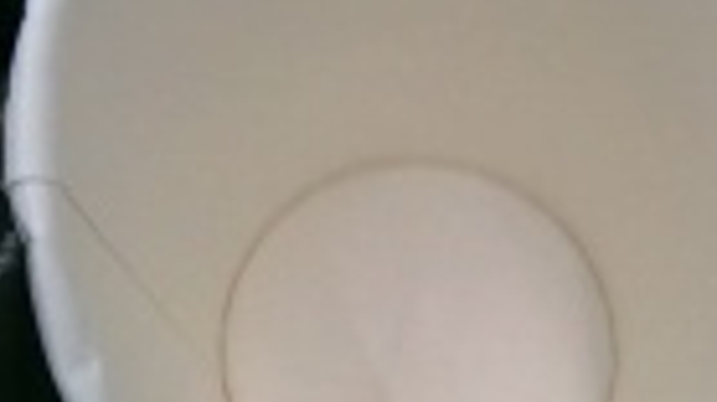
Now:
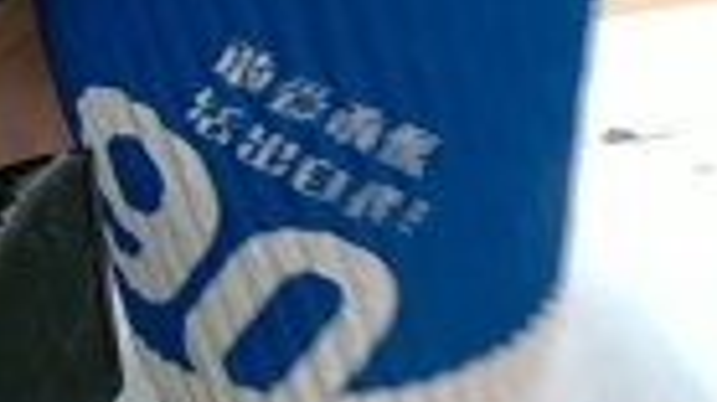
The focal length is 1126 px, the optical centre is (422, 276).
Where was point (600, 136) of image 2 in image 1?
hidden
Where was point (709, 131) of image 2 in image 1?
out of view
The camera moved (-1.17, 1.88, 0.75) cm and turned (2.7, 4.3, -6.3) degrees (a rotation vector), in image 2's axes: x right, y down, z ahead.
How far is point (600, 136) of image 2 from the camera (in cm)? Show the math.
Same point in image 1: hidden, so can't triangulate
Depth by eye: about 48.0 cm
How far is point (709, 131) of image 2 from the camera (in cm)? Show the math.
Same point in image 1: out of view, so can't triangulate
Depth by eye: about 47.8 cm
